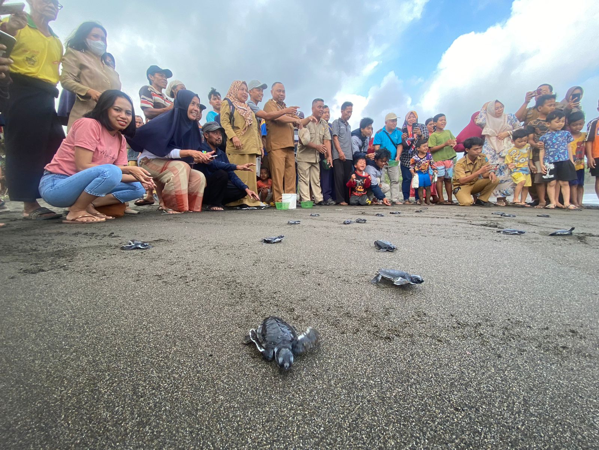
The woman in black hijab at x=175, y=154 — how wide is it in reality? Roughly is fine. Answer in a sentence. That'd be about 63cm.
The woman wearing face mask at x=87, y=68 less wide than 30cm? no
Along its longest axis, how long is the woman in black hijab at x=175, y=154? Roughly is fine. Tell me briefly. Probably 103cm.
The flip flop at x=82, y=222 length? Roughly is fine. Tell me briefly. About 29cm, I think.
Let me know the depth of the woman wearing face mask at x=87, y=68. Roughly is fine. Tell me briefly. Depth: 234cm.
